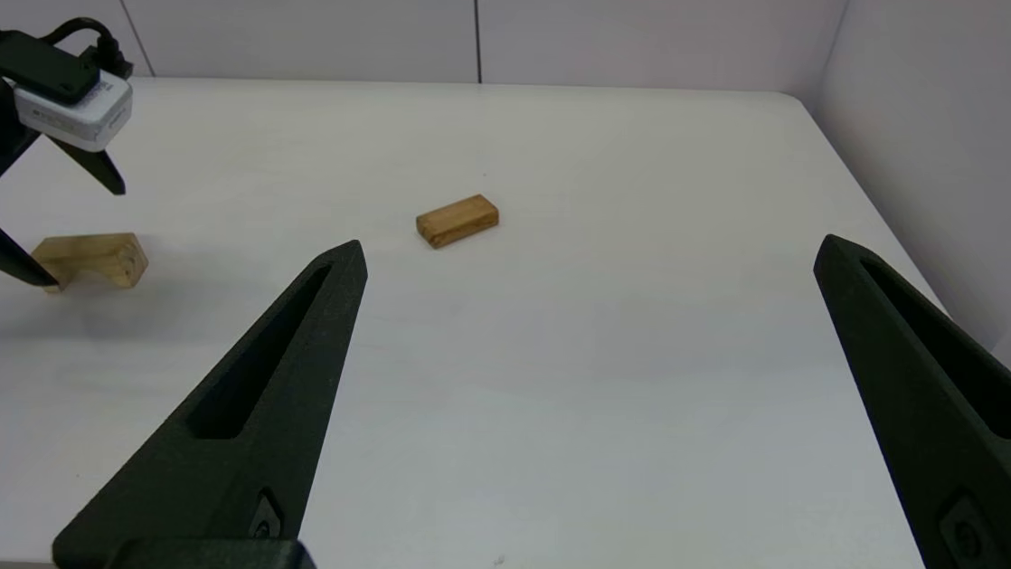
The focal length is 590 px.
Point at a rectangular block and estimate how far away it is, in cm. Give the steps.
Pixel: (458, 220)
Edges: (421, 234), (495, 207)
Span in the image = √((495 − 421)² + (234 − 207)²) = 79 px
Physical span ≈ 6.8 cm
Depth = focal length × physical span ÷ span in the image = 590 × 6.8 ÷ 79 = 50.8 cm
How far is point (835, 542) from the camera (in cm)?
31.2
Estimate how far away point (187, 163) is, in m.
0.583
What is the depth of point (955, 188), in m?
0.467
